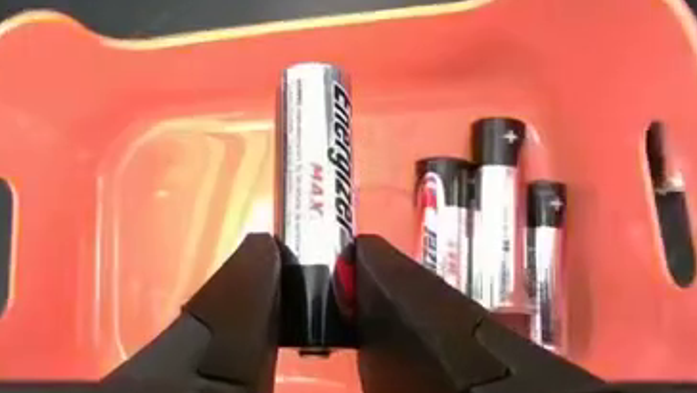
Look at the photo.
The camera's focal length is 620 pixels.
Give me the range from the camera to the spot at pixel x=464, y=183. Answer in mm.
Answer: Approximately 165 millimetres.
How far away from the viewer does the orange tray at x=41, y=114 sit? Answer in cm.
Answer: Close to 16.3 centimetres.
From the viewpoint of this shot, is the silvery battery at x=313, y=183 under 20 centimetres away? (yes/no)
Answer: yes
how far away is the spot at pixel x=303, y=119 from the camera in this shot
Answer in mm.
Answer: Roughly 110 millimetres.
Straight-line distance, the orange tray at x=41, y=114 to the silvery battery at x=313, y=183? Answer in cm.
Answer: Estimated: 10.0 centimetres.
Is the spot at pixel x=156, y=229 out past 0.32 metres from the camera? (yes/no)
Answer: no
